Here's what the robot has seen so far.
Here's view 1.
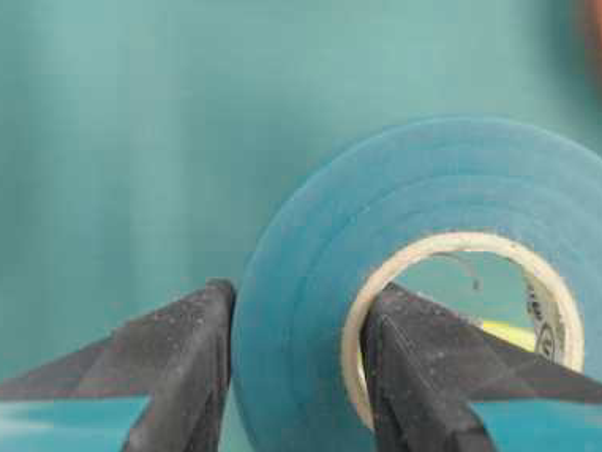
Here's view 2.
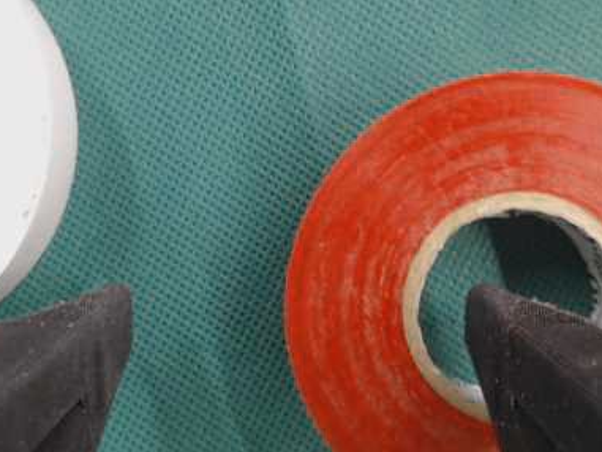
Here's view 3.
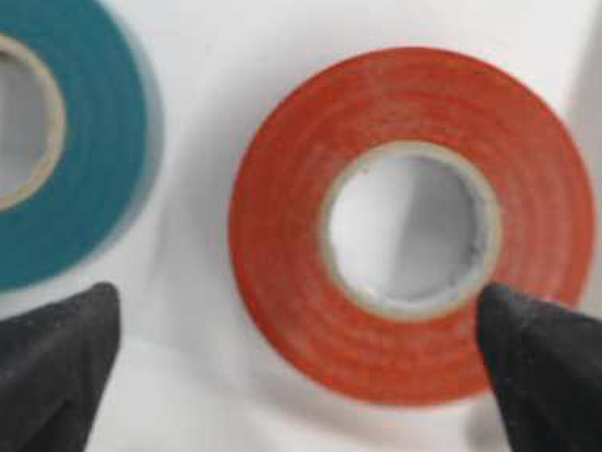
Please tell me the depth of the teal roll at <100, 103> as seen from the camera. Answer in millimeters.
205 mm

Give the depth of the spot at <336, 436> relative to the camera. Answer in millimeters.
221 mm

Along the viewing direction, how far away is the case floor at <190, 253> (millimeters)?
223 mm

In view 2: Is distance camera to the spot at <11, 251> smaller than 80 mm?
No

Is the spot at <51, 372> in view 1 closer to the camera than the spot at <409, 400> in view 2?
Yes

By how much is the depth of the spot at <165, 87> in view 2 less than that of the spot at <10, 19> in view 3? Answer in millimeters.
29 mm

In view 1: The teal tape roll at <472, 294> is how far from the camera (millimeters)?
232 mm

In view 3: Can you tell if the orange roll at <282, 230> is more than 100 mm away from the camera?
Yes

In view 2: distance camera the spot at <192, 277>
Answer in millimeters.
174 mm

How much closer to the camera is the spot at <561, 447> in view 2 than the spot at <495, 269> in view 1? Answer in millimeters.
105 mm

